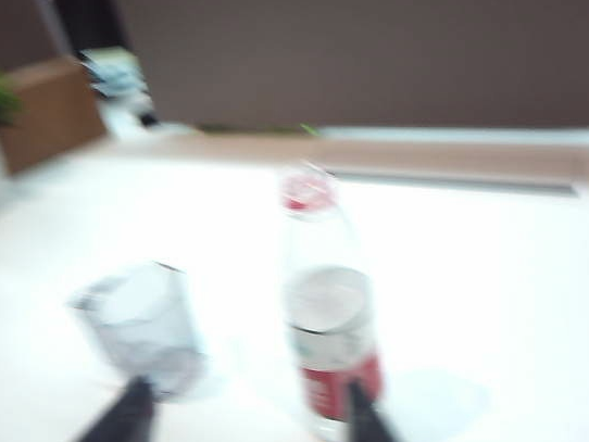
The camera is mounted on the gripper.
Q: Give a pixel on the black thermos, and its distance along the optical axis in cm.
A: I'd need a view that shows the black thermos, and this one doesn't.
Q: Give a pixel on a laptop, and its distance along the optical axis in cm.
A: I can't find the laptop in this picture.
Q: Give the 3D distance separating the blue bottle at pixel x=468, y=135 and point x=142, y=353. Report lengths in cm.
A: There isn't a blue bottle in this view.
Q: Give the pixel coordinates of the bottle.
A: x=325, y=314
